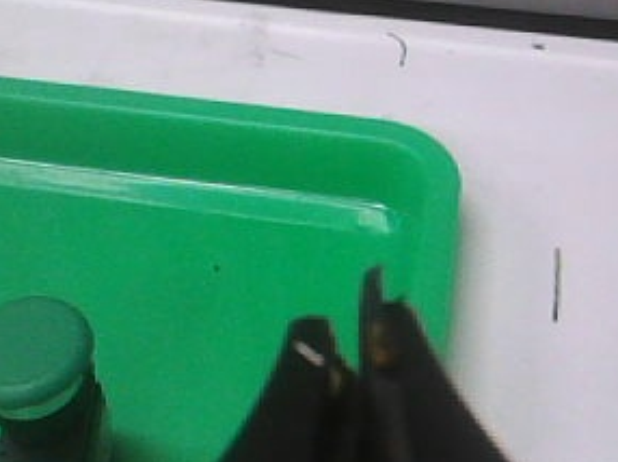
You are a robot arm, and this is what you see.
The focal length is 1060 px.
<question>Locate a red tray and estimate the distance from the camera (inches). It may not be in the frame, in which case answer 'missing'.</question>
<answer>missing</answer>
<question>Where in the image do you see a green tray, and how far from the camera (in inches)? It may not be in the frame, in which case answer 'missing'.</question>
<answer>column 150, row 240, 17.5 inches</answer>
